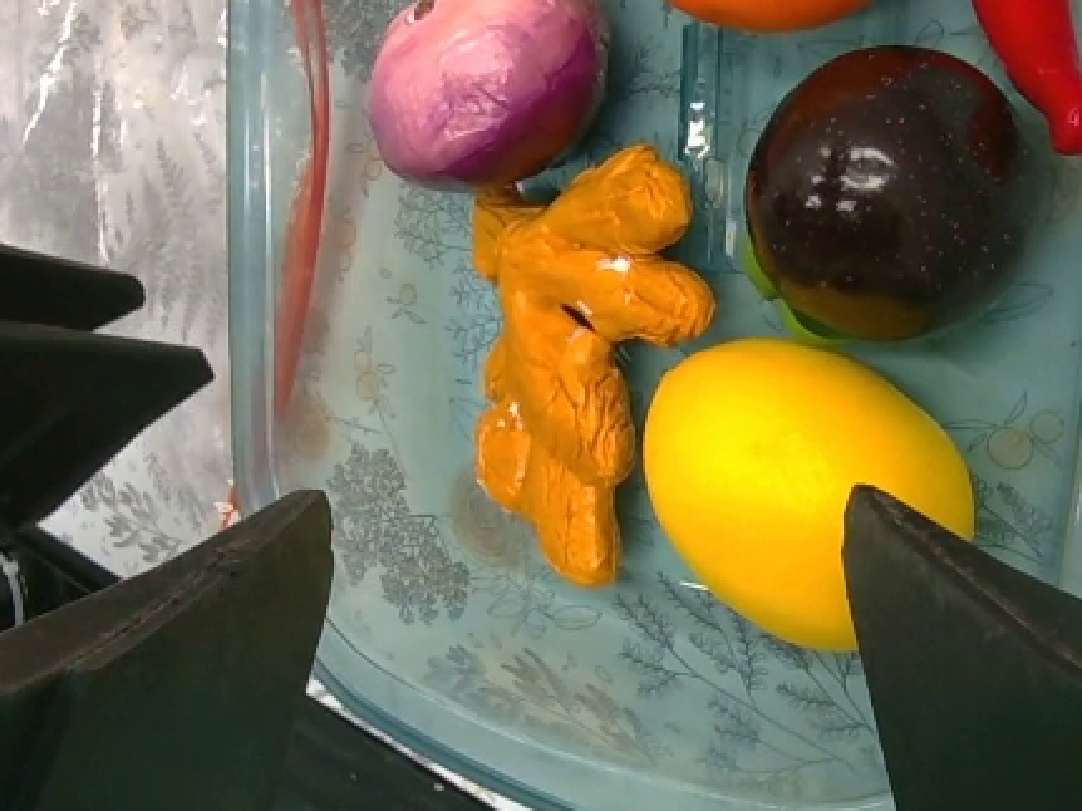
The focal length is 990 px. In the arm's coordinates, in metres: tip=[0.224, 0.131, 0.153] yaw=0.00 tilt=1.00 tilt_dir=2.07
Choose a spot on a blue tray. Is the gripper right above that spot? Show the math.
Blue tray: pixel (1035, 498)
Spot straight below the gripper: (806, 461)
Error right in the image ≈ 0.033 m
Error up in the image ≈ -0.013 m
Image right, in the arm's axes = (cos(yaw), sin(yaw)) = (cos(0.00), sin(0.00)) = (1.000, 0.000)
Image up, in the arm's axes = (-sin(yaw), cos(yaw)) = (0.000, 1.000)
Move = error right × image right + error up × image up = 0.033 × (1.000, 0.000) + (-0.013) × (0.000, 1.000) = (0.033, -0.013) m
Goal = tip + move = (0.224, 0.131) + (0.033, -0.013) = (0.257, 0.118) m
Distance to move = √(0.033² + (-0.013)²) = 0.035 m
Lined up (within 0.02 m)? 0.035 ≥ 0.02, so no
